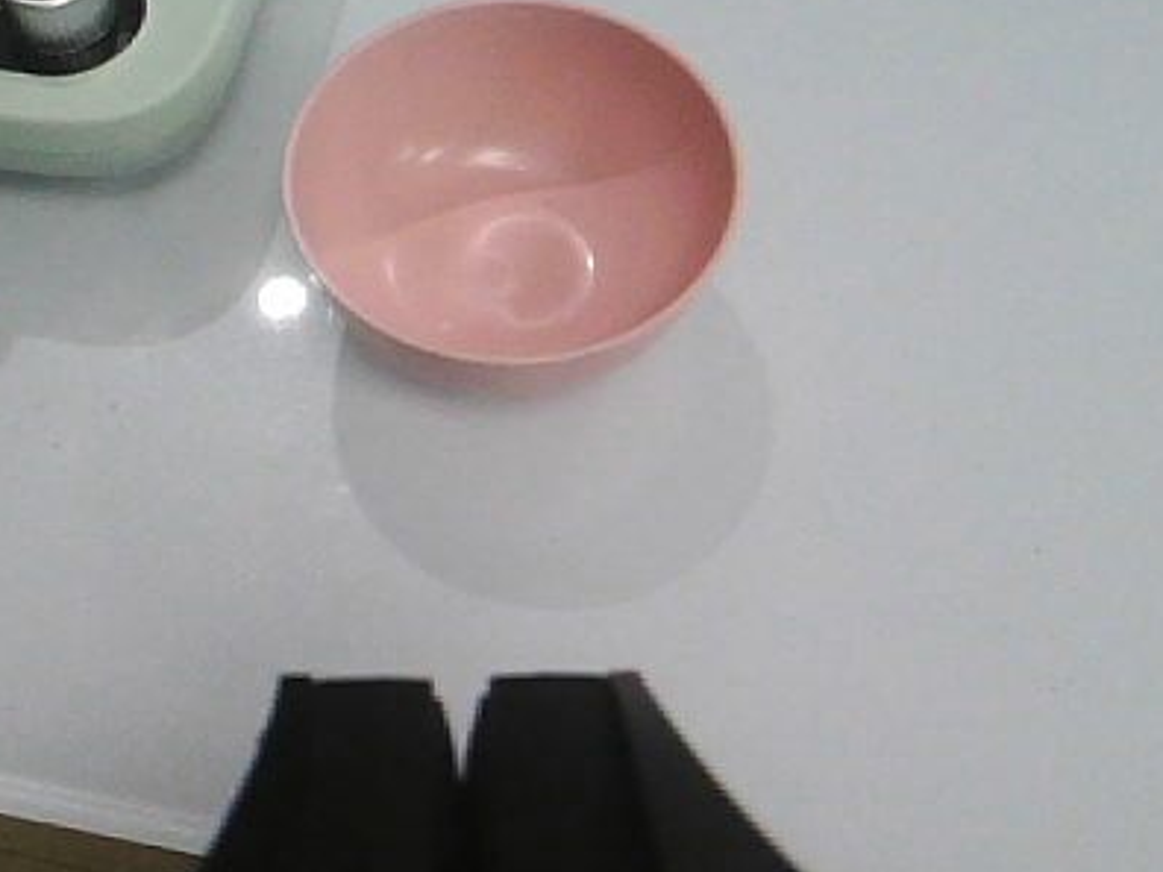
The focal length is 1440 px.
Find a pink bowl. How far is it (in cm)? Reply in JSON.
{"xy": [512, 171], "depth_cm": 47.6}
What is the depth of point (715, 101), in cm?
42.7
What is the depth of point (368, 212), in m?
0.461
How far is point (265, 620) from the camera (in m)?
0.418
